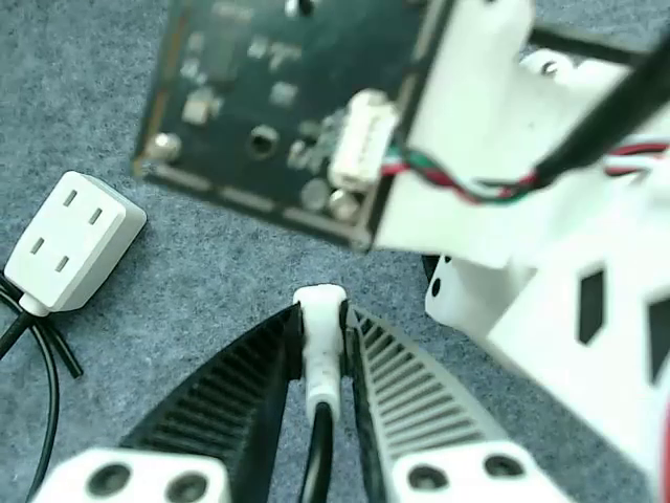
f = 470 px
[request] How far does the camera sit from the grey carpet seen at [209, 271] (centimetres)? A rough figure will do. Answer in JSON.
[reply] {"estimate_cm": 19}
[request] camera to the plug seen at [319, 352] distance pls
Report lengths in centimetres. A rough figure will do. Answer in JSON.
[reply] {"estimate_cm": 12}
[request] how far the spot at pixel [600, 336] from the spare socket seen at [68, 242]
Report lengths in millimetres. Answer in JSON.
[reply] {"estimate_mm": 176}
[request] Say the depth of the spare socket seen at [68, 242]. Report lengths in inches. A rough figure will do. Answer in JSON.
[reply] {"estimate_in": 7}
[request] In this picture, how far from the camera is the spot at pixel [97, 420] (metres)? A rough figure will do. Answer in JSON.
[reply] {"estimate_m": 0.20}
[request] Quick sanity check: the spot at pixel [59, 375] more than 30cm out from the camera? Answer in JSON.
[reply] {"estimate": false}
